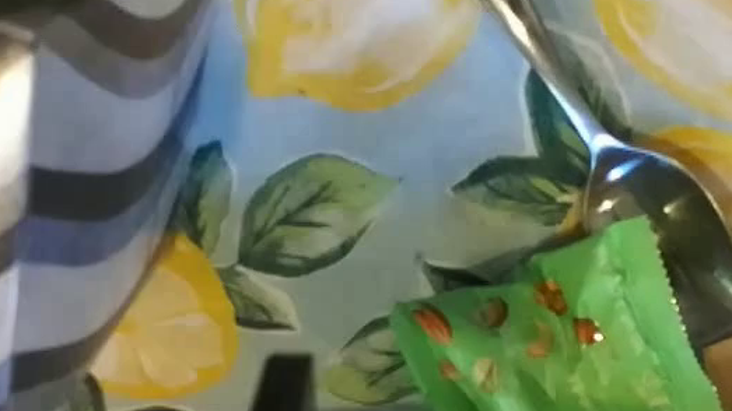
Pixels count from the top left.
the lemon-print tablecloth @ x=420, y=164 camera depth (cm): 31.2
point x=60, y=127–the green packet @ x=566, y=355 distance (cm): 16.8
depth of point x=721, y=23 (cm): 28.2
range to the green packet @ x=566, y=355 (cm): 30.2
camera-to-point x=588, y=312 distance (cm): 30.2
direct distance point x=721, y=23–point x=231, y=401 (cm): 20.3
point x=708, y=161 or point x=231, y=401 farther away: point x=231, y=401
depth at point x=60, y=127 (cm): 19.9
